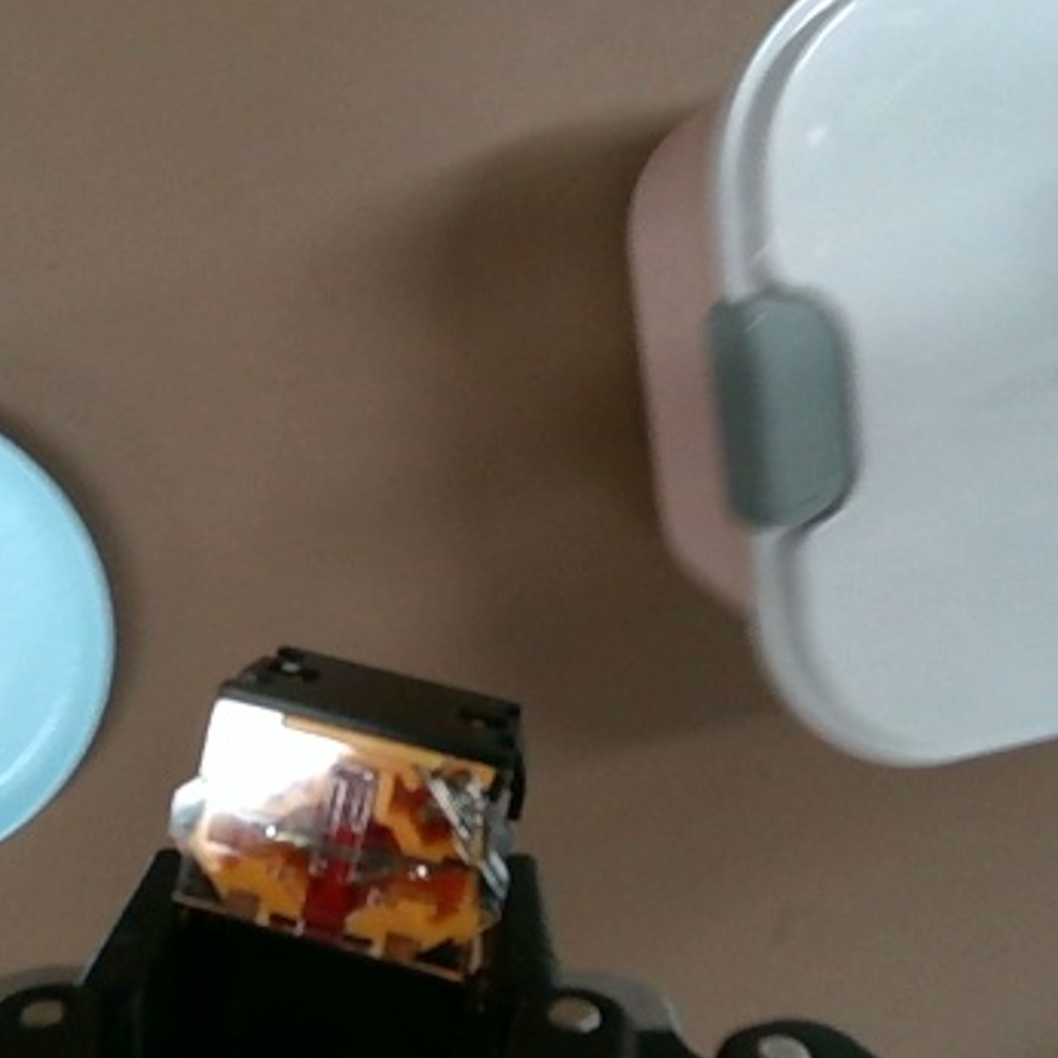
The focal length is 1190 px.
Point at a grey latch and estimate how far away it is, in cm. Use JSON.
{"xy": [781, 362], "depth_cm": 32.4}
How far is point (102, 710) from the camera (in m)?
0.460
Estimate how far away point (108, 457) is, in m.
0.448
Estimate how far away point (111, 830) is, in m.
0.472
